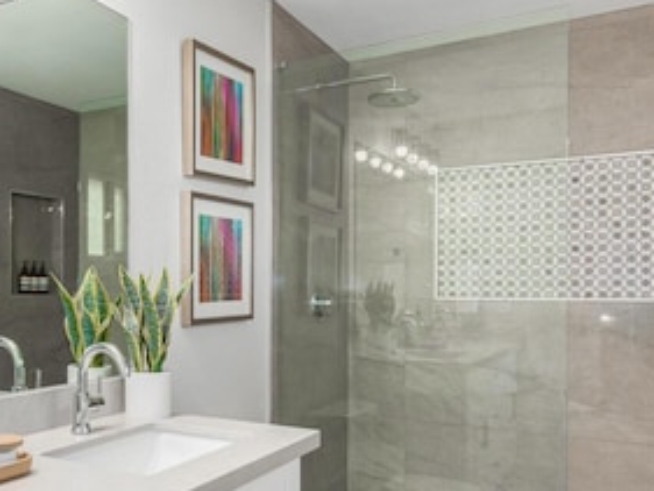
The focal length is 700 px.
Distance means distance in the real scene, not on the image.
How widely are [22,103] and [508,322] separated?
202 centimetres

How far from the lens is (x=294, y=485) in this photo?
69.0 inches

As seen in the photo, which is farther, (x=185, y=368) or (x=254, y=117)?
(x=254, y=117)

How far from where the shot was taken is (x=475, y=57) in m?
2.89

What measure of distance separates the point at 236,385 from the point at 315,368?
1.91 ft

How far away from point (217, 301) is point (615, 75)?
198 centimetres

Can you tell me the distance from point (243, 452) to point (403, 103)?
72.8 inches

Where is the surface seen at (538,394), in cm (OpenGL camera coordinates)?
(78, -58, -286)

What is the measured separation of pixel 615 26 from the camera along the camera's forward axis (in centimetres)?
328

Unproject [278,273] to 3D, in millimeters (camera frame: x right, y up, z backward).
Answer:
(-208, -115, -2800)

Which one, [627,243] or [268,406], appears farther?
[627,243]

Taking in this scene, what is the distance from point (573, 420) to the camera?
3.23m

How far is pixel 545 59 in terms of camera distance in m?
2.82

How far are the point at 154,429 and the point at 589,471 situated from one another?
83.1 inches

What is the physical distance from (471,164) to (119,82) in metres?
1.48

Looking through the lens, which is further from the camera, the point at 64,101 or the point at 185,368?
the point at 185,368

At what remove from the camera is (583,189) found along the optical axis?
3.26 metres

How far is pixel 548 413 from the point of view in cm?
285

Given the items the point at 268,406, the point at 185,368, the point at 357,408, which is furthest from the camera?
the point at 357,408

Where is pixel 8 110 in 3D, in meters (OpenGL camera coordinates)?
(-0.79, 0.34, -1.63)

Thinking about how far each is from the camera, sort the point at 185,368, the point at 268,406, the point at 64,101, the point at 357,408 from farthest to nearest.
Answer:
the point at 357,408 > the point at 268,406 > the point at 185,368 > the point at 64,101

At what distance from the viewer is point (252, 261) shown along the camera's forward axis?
2.64m

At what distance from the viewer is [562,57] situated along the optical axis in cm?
281
